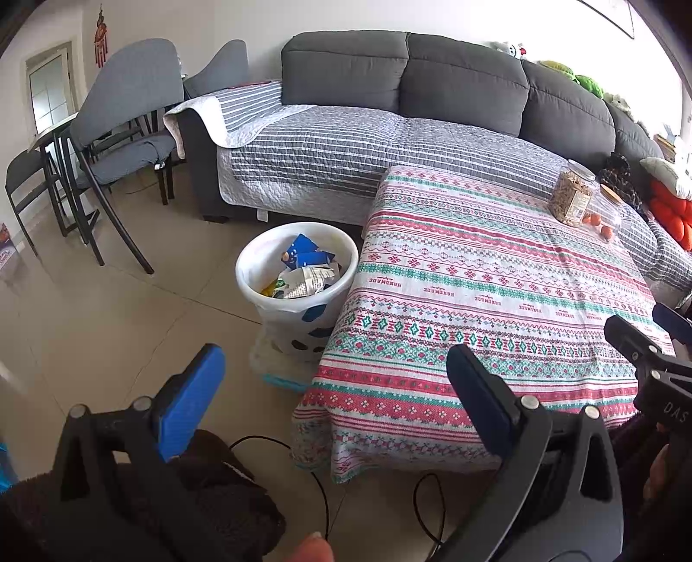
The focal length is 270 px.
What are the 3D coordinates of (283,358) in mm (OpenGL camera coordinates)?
(-96, -158, -465)

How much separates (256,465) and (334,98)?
4.235ft

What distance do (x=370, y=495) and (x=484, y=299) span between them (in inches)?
17.29

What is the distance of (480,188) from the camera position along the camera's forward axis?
0.543 meters

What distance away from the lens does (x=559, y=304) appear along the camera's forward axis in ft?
0.962

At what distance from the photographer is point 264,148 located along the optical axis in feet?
2.359

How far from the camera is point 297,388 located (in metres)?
0.430

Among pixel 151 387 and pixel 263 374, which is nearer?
pixel 263 374

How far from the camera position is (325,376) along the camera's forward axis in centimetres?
24.7

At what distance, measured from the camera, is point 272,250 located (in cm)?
46.1

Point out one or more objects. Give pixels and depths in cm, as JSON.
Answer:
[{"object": "white bin", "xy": [277, 311], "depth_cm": 34.2}, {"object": "grey sofa", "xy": [389, 113], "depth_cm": 94.7}]

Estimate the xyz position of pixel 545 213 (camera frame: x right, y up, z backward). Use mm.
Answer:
(506, 141, -481)

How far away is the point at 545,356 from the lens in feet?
0.770

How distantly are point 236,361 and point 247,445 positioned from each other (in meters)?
0.211

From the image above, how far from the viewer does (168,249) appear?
917 millimetres

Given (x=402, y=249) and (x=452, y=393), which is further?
(x=402, y=249)

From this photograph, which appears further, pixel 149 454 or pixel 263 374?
pixel 263 374

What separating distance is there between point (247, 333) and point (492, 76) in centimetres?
132.9
